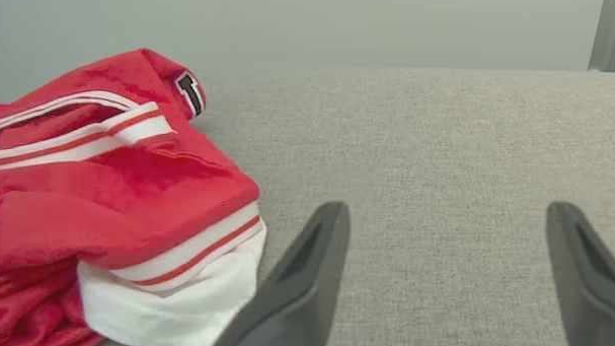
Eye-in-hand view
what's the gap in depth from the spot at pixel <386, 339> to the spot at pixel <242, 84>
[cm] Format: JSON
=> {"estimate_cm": 22.6}
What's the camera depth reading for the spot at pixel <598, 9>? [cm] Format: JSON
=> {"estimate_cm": 64.6}
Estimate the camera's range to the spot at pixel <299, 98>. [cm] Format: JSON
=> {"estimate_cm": 40.4}
